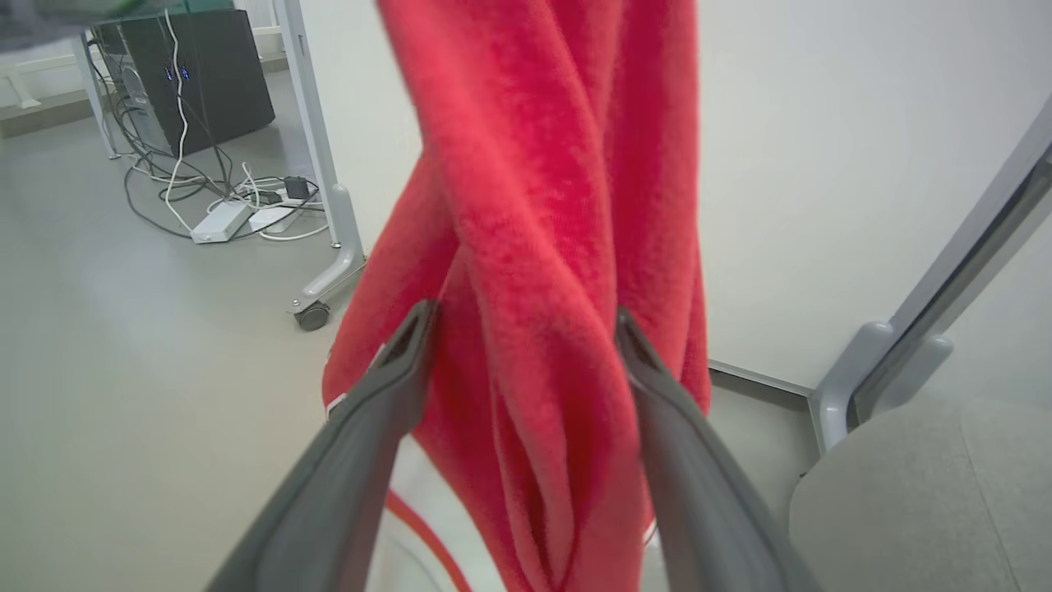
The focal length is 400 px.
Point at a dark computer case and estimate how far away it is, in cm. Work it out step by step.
Pixel: (220, 71)
Edges: (118, 96), (258, 58)
Apparent span = sqrt((258 - 118)**2 + (96 - 58)**2) = 145 px
Actual span ~ 50.9 cm
Depth = focal length * actual span / apparent span = 400 * 50.9 / 145 = 140.4 cm
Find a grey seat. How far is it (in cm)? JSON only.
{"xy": [922, 504], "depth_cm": 28.4}
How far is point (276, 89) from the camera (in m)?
2.170
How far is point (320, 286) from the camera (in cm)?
80.3
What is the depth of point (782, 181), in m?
0.496
